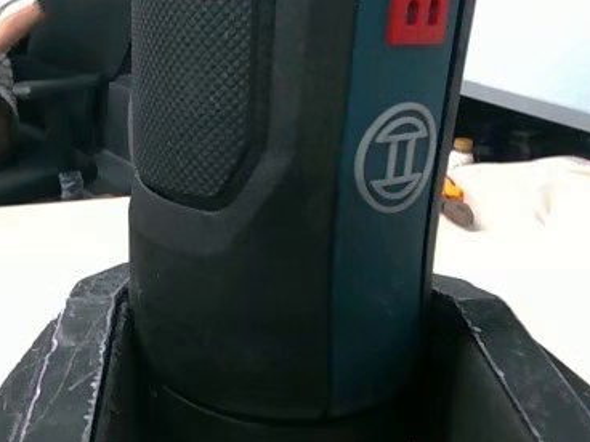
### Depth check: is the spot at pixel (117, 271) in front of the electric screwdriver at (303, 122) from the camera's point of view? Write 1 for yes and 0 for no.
0

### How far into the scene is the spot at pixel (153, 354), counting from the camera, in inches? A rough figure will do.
3 inches

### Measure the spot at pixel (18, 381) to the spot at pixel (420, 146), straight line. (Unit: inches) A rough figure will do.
2 inches

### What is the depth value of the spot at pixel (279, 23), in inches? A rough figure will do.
2 inches

